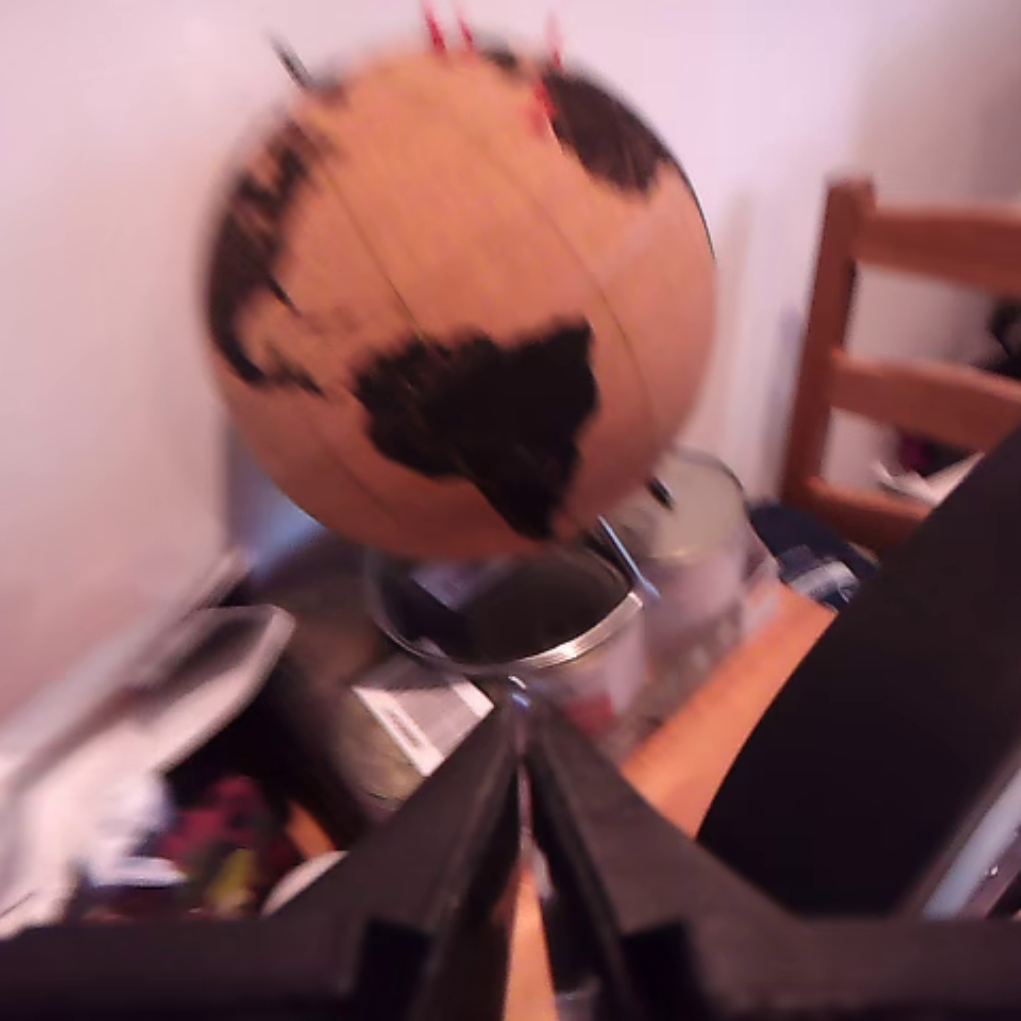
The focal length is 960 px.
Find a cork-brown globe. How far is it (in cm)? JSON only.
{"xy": [456, 296], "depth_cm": 34.8}
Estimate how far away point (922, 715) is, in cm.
16.6
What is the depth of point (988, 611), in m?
0.170
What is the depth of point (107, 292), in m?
0.475
